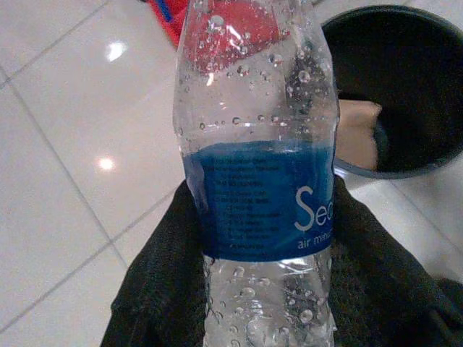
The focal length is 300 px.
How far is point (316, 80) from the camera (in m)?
0.07
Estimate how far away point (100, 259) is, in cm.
66.4
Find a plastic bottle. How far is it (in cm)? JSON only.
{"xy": [259, 191], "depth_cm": 6.6}
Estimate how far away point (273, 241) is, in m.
0.07
